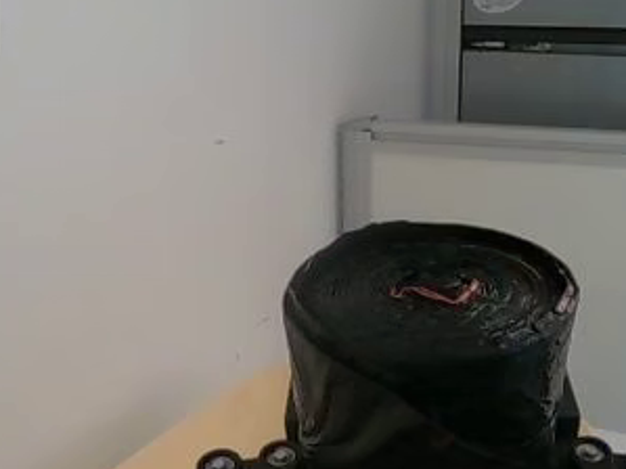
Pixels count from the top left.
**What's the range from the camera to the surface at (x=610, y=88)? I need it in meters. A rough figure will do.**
It's about 1.05 meters away.

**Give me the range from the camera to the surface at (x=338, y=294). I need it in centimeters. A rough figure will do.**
About 14 centimeters.

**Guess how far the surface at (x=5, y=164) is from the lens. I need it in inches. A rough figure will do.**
It's roughly 19 inches from the lens.

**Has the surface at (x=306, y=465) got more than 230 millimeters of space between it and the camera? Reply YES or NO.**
NO

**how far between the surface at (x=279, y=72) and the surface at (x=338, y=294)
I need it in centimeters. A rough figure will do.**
That's roughly 63 centimeters.

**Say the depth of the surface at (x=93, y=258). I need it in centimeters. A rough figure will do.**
Depth: 56 centimeters.

